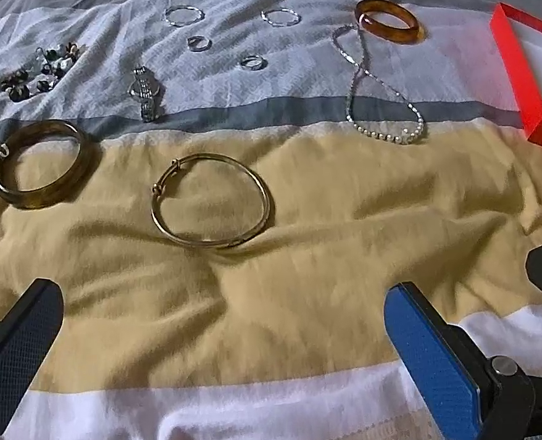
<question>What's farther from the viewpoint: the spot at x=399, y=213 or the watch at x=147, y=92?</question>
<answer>watch at x=147, y=92</answer>
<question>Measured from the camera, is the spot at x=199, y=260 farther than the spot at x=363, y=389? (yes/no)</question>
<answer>yes</answer>
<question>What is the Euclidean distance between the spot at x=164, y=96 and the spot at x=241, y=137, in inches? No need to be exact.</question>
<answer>3</answer>
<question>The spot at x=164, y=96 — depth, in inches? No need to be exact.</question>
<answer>10</answer>
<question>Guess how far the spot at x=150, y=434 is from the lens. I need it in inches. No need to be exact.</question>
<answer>6</answer>
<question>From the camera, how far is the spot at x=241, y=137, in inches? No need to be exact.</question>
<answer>10</answer>
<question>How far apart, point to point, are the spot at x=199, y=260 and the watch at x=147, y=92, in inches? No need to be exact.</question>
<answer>6</answer>
